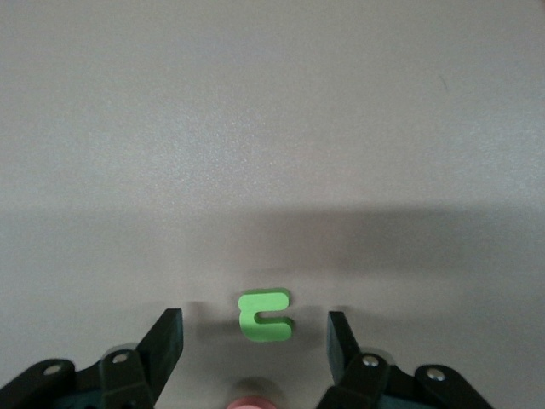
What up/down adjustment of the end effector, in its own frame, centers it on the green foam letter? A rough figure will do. Approximately 5mm up.
